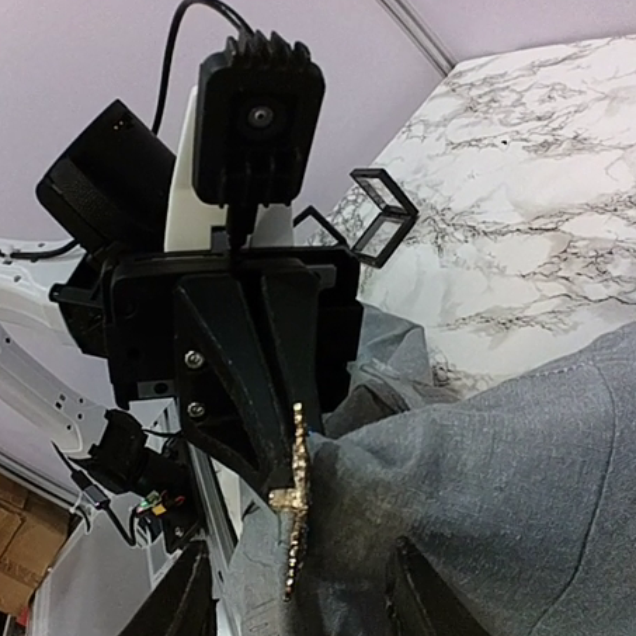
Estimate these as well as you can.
What would it take, sideways and vertically, for the arm to point at the gold brooch?
Answer:
0.1 cm left and 1.4 cm up, then it's aligned.
remaining gripper advance to the gold brooch?
Answer:
Approximately 0.5 cm.
